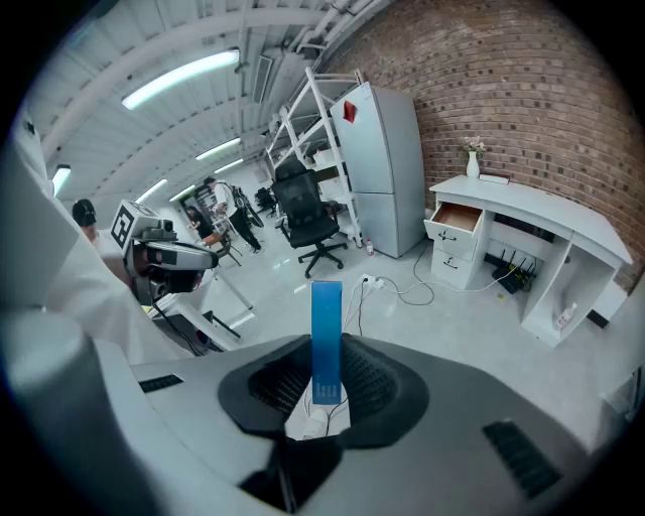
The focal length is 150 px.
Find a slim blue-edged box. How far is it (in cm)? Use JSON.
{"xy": [325, 338], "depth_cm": 10.0}
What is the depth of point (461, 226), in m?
0.852
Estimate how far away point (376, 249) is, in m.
1.813
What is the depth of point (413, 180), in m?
1.273
